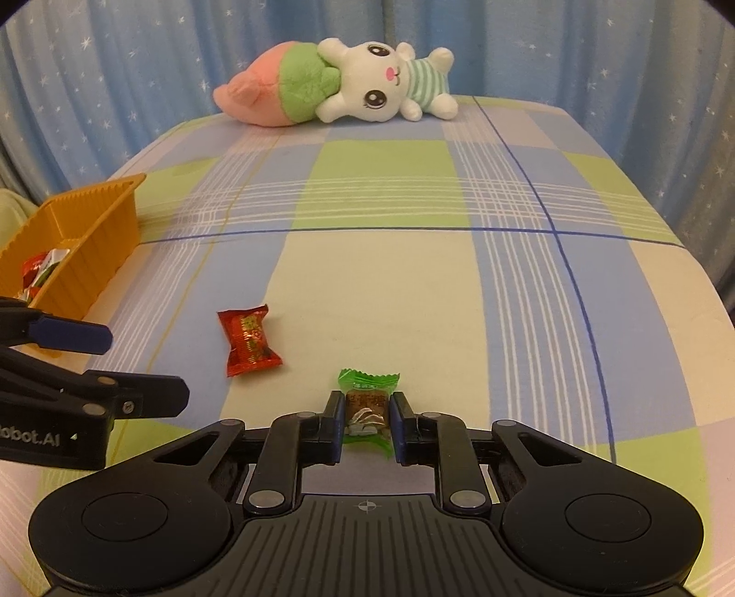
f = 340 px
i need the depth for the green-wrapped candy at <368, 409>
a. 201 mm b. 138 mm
b.
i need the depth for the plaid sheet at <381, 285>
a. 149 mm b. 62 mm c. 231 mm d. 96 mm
c.
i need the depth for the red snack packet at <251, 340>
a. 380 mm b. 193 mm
b.
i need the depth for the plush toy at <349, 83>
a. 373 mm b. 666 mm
a.
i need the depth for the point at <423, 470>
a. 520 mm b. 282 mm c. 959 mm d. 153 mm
d.
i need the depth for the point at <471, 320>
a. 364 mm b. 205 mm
b.
